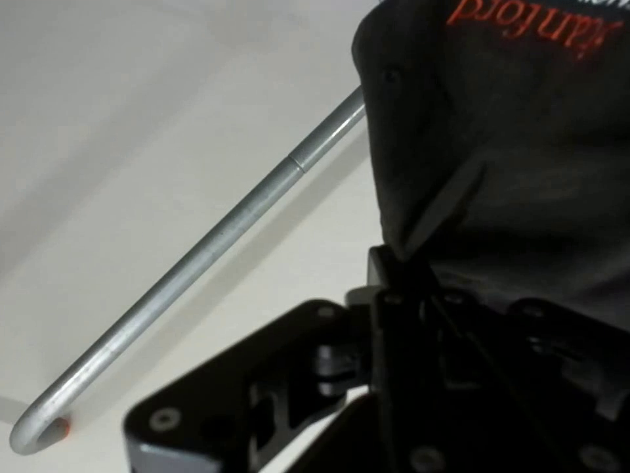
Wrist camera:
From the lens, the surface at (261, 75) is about 729 mm away.
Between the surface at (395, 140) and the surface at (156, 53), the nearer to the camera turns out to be the surface at (395, 140).
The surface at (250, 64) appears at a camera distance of 733 mm.
